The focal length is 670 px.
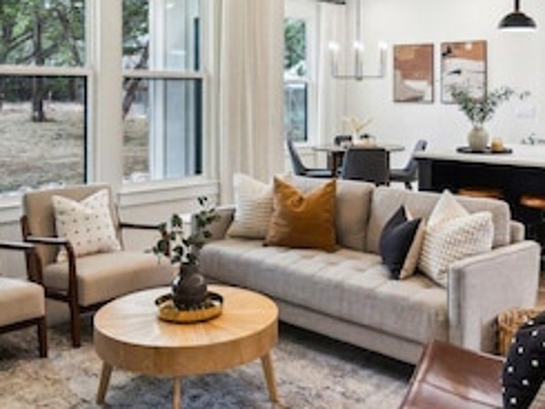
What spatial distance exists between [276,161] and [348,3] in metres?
4.19

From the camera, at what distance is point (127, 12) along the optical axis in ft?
17.6

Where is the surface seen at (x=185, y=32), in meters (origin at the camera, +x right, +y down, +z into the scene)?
(-0.77, -1.54, 5.82)

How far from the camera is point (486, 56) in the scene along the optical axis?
8.24m

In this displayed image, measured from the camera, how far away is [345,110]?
983 centimetres

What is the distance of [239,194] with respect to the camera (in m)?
4.74

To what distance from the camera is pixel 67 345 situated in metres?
4.13

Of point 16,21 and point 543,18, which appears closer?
point 16,21

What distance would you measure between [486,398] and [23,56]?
3.84 metres

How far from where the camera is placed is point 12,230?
4752 millimetres

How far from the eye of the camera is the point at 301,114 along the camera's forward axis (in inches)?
376

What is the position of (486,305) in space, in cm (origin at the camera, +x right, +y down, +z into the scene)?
(103, 47, 332)

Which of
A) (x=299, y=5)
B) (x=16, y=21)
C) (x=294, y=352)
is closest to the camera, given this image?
(x=294, y=352)

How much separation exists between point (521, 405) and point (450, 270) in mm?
1098

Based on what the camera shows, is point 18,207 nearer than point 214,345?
No

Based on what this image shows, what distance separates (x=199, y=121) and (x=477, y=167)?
2.44 metres

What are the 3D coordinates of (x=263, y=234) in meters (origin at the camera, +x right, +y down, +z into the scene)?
(-0.06, 0.18, 4.64)

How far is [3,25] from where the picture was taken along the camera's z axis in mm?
4655

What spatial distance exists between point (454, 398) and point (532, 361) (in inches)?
14.1

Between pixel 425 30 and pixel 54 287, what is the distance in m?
6.40

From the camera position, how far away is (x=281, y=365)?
147 inches

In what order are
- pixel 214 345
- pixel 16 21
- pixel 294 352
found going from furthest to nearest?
1. pixel 16 21
2. pixel 294 352
3. pixel 214 345
